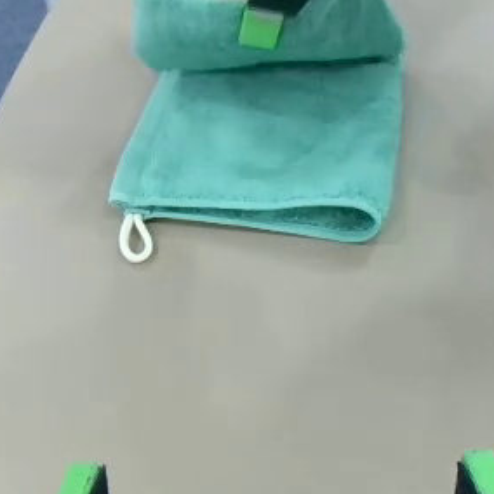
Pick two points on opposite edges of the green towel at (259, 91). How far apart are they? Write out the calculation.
True span ≈ 18.3 cm
Opposite edges: (152, 96), (403, 85)
Span in the image = √((403 − 152)² + (96 − 85)²) = 251 px
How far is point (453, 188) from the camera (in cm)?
39.4
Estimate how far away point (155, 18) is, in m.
0.349
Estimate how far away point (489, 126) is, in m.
0.431
